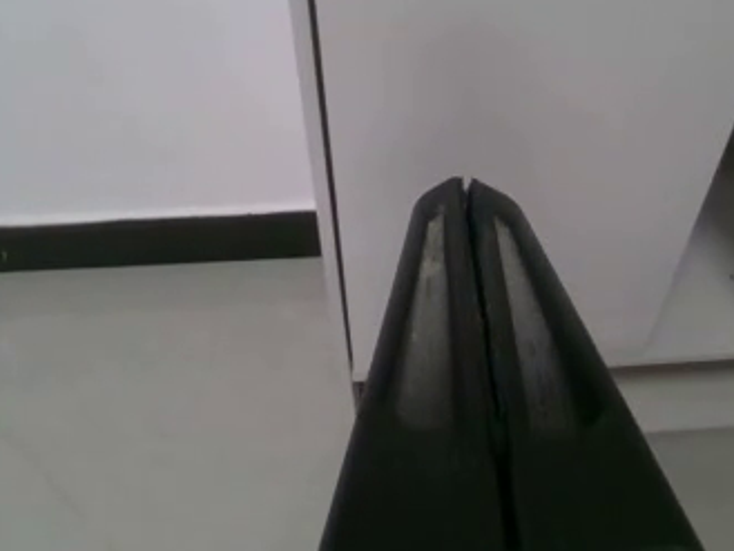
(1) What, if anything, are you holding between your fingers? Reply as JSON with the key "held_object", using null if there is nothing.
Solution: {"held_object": null}
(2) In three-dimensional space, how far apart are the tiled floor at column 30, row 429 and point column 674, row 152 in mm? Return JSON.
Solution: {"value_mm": 665}
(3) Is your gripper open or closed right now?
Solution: Closed
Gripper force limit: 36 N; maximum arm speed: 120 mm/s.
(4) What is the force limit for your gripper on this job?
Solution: 36 N
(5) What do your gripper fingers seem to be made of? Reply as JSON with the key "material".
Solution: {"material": "plastic or rubber"}
